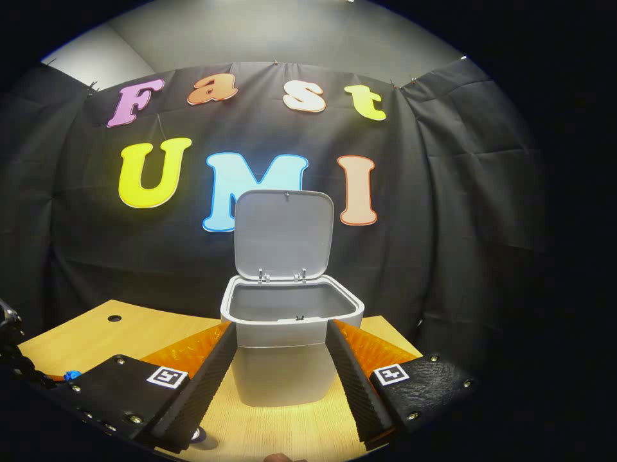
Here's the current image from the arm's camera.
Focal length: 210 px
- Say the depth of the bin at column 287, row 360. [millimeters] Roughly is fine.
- ~236 millimetres.
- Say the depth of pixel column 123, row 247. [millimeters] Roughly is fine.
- ~515 millimetres.
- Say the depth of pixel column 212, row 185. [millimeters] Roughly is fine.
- ~606 millimetres.
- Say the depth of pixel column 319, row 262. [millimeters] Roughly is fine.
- ~429 millimetres.
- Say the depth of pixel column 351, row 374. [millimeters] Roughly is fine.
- ~81 millimetres.
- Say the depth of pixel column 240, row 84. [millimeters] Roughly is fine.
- ~618 millimetres.
